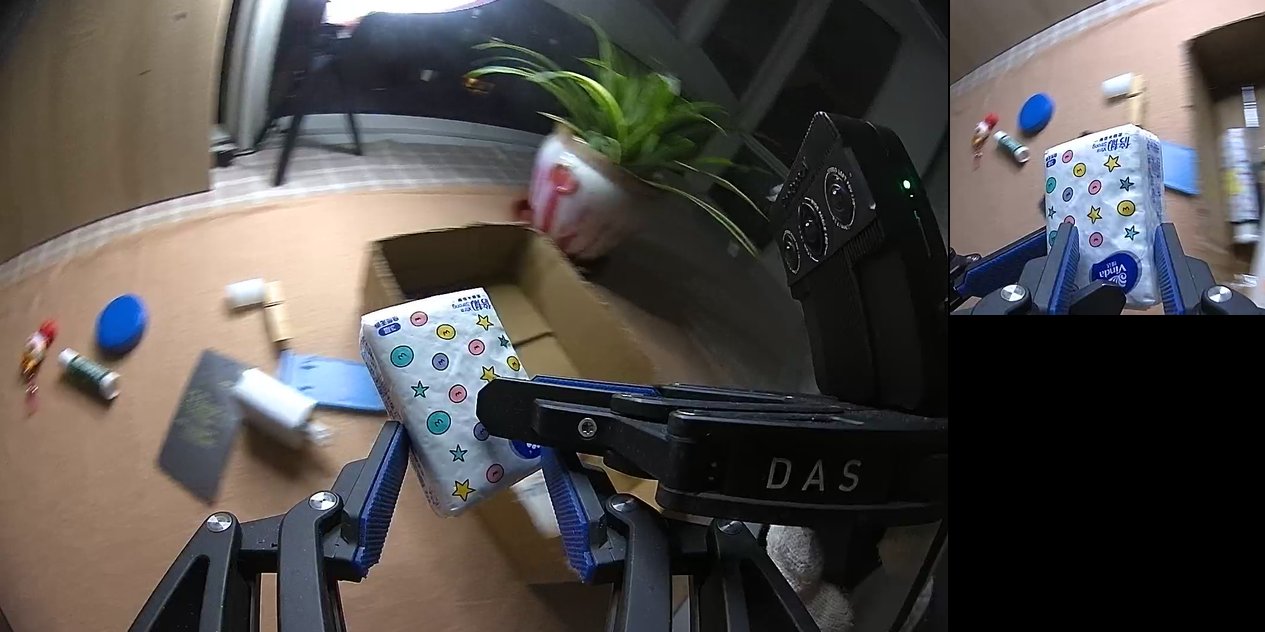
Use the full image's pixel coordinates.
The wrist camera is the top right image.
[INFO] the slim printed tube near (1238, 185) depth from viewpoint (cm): 20.2
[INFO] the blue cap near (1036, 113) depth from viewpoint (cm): 36.9
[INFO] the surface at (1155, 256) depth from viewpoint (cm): 11.3
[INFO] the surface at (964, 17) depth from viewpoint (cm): 46.3
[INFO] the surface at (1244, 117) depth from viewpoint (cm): 23.7
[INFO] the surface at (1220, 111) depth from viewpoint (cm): 25.0
